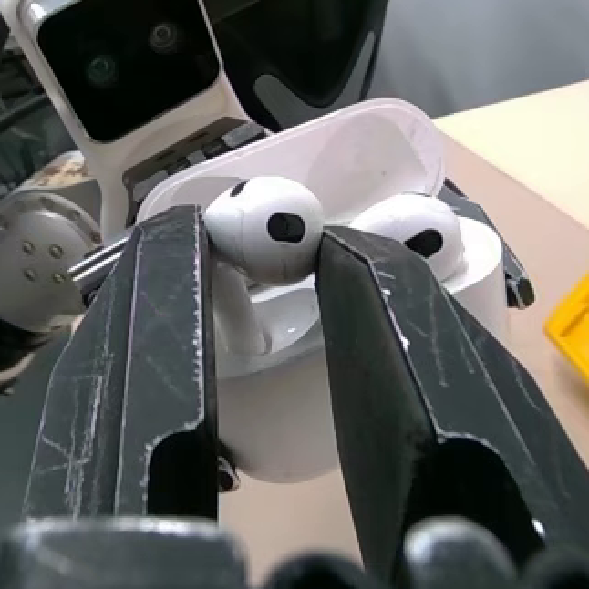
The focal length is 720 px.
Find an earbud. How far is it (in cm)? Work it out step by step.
Pixel: (416, 219)
Endpoints: (378, 202), (464, 255)
Apparent span = sqrt((464 - 378)^2 + (255 - 202)^2) = 101 px
Physical span: about 1.6 cm
Distance = focal length * physical span / apparent span = 720 * 1.6 / 101 = 11.4 cm
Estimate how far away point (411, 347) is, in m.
0.07
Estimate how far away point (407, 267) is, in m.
0.08
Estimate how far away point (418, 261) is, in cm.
7.9
